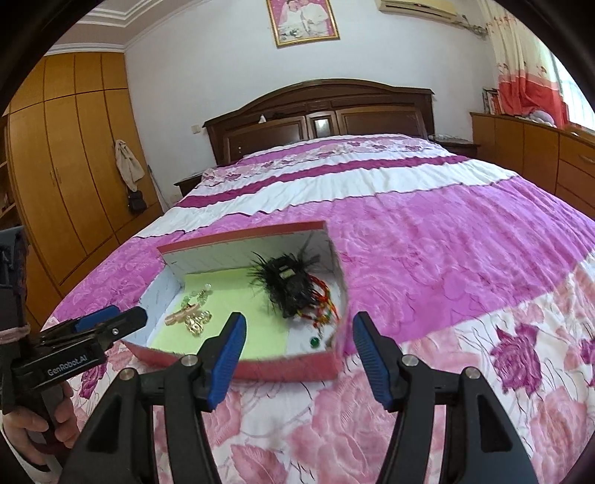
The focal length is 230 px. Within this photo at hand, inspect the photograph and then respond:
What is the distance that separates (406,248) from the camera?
0.30m

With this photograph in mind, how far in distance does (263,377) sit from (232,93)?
2176mm

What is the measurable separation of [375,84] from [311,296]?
1.98 m

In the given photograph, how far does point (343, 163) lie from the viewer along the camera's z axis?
91.3 cm

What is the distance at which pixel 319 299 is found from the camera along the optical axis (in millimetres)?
258

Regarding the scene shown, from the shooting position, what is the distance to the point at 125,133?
158.2 cm

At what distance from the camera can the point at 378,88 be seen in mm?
1424

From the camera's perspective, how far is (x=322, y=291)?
0.28m

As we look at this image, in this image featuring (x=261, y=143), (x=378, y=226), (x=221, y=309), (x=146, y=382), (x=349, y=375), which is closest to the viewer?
(x=146, y=382)

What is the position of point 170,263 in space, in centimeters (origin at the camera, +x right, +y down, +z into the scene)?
(-21.1, 0.8, 33.6)

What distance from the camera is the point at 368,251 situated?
0.32 m

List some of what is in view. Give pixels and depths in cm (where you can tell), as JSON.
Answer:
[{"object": "red box", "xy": [282, 372], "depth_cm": 17.9}, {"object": "red cord bracelet", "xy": [323, 301]}]

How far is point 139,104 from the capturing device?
1.57 meters

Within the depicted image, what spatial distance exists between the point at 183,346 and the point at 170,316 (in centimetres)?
6.3

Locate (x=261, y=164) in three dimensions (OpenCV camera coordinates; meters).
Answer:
(-0.235, -0.603, 1.354)

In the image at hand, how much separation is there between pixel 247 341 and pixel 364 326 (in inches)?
7.09

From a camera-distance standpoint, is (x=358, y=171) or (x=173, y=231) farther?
(x=358, y=171)
